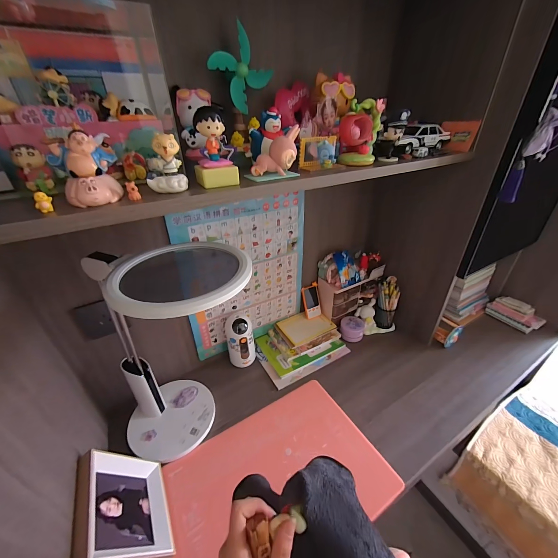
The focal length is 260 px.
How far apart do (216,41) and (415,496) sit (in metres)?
1.623

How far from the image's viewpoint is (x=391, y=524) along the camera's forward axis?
1.059 meters

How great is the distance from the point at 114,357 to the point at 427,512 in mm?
1307

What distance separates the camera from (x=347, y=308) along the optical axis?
37.10 inches

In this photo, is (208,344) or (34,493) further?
(208,344)

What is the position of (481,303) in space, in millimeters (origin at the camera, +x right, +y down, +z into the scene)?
(774, 95, 988)

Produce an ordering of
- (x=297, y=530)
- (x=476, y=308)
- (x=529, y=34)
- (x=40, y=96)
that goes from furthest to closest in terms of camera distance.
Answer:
(x=476, y=308)
(x=529, y=34)
(x=40, y=96)
(x=297, y=530)

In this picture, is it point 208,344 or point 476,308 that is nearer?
point 208,344

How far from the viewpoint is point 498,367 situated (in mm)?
808

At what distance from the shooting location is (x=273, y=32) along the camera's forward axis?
522 mm

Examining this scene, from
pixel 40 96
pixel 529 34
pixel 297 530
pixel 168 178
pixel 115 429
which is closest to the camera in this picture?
pixel 297 530

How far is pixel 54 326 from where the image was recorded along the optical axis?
56.5 cm

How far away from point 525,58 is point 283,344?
0.862m

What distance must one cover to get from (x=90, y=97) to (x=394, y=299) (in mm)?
899

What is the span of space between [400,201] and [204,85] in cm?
64.8

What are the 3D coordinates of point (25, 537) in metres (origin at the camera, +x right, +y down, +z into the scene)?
(-0.292, 0.298, 0.298)

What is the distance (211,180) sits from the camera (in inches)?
13.99

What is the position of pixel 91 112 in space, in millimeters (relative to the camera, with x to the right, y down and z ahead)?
(-281, -250, 389)

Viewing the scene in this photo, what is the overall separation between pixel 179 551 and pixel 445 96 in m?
1.108

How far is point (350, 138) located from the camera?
0.459m

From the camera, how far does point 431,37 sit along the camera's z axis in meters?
0.592

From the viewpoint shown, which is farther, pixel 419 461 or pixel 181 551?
pixel 419 461

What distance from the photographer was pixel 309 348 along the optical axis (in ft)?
2.755
